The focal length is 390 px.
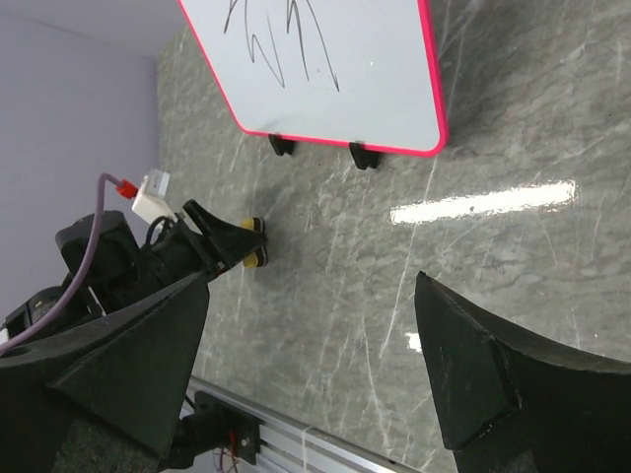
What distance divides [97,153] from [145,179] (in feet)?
1.438

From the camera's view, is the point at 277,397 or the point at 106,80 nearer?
the point at 277,397

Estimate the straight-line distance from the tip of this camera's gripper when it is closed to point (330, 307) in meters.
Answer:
0.327

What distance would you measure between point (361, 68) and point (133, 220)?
692 mm

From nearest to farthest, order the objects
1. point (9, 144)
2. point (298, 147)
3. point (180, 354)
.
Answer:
point (180, 354) < point (298, 147) < point (9, 144)

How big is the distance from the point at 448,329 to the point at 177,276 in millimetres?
399

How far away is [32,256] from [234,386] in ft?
1.518

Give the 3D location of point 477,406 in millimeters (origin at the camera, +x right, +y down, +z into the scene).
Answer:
(35, 39, 87)

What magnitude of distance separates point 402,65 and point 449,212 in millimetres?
135

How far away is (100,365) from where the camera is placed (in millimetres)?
78

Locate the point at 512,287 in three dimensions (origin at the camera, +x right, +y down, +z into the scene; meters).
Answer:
(0.154, 0.043, 0.315)

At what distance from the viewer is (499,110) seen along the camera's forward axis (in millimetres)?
322

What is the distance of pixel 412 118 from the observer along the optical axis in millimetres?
327

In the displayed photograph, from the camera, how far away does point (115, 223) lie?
39.4 cm

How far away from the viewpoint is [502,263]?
12.65 inches

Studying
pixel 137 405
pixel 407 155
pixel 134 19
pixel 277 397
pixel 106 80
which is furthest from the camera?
pixel 106 80

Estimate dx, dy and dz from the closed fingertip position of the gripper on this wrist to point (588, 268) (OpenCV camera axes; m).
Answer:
(0.196, 0.006, 0.127)

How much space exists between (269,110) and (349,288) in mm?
238

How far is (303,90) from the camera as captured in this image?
1.336ft

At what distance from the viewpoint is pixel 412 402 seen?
38.4 centimetres

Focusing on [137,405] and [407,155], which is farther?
[407,155]

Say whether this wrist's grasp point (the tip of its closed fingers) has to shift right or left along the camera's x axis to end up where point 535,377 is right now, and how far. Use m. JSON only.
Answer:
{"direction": "right", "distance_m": 0.040}

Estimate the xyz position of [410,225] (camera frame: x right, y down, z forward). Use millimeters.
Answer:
(87, -9, 386)

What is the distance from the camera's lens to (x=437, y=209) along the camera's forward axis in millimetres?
365

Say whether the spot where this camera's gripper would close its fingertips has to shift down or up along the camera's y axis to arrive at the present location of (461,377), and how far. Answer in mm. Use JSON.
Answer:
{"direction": "down", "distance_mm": 17}

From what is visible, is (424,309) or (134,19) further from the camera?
(134,19)

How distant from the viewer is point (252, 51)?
43.0cm
